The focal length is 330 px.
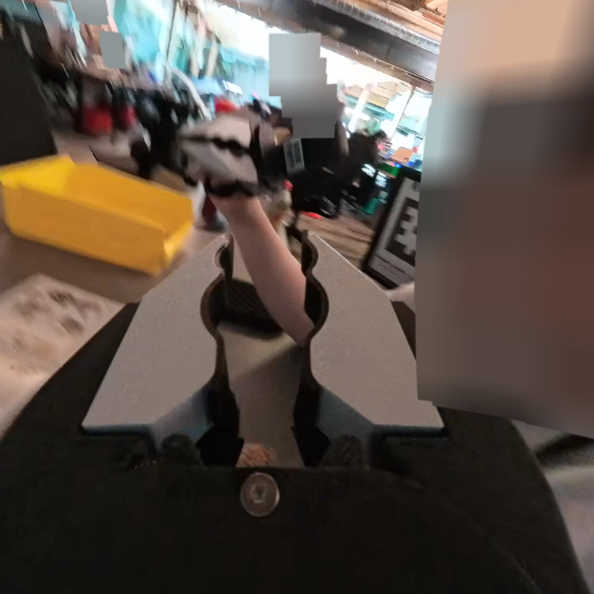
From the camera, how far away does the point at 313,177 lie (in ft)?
7.718

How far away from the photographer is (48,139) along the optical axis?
3.480ft

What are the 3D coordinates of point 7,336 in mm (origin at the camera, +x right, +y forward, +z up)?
(-352, 373, -46)

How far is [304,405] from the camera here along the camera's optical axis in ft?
1.532

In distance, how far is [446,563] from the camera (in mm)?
49

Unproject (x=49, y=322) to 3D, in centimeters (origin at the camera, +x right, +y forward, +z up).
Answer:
(-33.1, 41.5, -3.2)

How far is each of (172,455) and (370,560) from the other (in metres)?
0.034

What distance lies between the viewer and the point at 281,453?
39.6 centimetres

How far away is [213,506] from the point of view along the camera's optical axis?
0.168 feet

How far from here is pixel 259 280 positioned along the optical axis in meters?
0.465

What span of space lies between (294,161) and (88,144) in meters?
4.251

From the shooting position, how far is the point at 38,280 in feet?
1.541

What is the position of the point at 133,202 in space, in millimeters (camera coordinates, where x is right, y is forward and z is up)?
(-380, 706, 220)

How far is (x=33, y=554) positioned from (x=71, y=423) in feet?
0.074

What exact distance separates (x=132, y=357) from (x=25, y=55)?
1.462m

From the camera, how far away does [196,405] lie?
0.230 ft

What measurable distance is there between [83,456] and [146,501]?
18mm

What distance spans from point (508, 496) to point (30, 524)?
75mm
